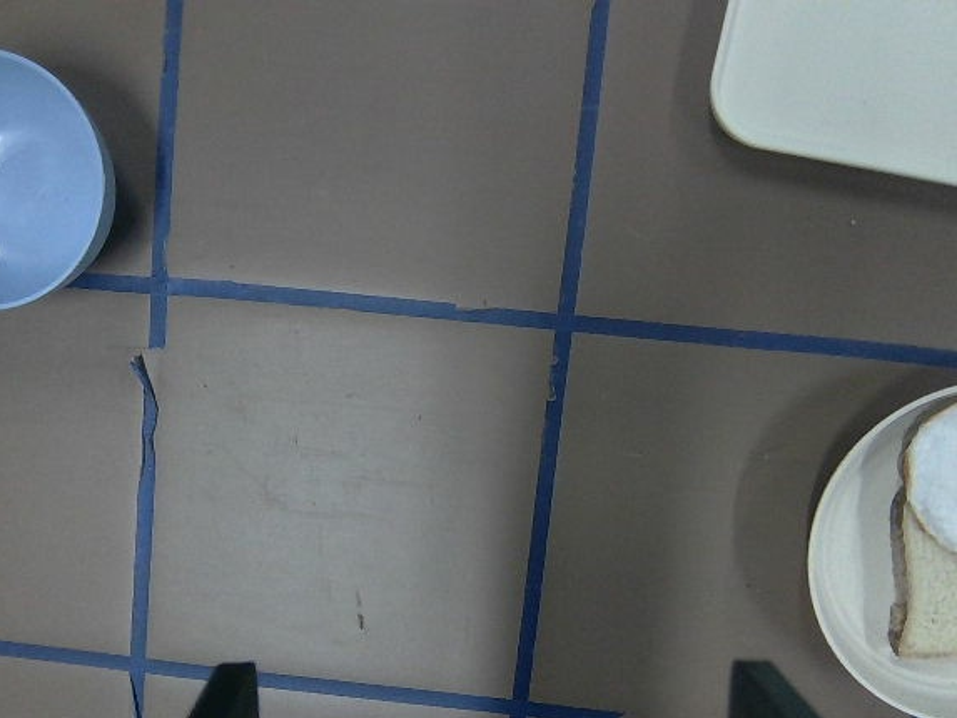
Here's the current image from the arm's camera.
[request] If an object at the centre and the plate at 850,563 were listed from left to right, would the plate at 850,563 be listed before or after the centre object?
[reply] After.
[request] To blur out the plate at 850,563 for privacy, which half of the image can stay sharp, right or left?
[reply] Left.
